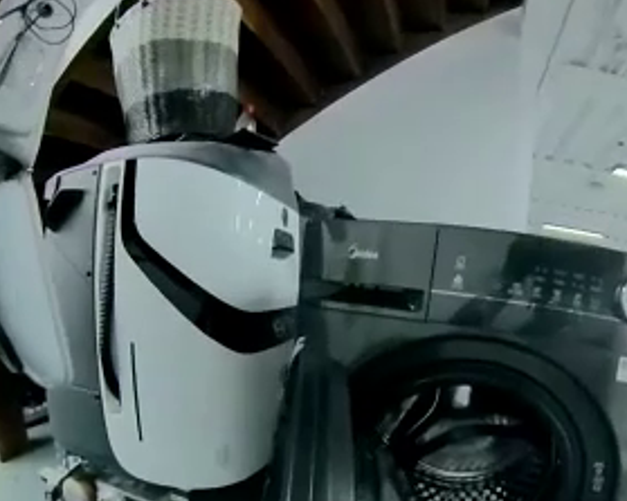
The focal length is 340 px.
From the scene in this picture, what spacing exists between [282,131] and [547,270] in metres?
1.967

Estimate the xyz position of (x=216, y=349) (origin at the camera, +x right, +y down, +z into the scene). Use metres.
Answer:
(-0.217, 0.209, 0.722)

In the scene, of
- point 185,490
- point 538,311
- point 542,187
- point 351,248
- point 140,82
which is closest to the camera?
point 538,311

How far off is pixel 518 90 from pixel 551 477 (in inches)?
80.64

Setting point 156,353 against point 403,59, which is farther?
point 403,59

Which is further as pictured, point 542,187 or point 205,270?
point 542,187

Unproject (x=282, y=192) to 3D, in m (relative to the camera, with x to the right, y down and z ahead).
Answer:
(-0.086, -0.161, 0.967)

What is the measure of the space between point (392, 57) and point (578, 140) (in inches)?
97.09

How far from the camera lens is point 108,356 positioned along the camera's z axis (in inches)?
28.94

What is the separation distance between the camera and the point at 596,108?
2.476 m

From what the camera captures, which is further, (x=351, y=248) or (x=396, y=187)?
(x=396, y=187)

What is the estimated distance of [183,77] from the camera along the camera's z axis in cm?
93.3

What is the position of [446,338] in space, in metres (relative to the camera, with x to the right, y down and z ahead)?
(0.180, 0.113, 0.427)

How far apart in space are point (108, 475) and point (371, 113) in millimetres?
2075

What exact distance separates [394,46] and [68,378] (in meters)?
2.138

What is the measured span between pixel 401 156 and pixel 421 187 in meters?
0.212

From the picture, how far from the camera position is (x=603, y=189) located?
3.551 m

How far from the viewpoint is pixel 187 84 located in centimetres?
94.1

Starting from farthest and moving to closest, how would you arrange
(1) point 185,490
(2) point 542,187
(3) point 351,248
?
(2) point 542,187 → (1) point 185,490 → (3) point 351,248

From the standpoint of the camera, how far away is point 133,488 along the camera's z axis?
73.8 cm

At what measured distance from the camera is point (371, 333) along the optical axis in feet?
1.547

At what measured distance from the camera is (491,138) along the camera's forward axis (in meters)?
1.801

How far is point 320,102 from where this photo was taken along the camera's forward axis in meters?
2.081
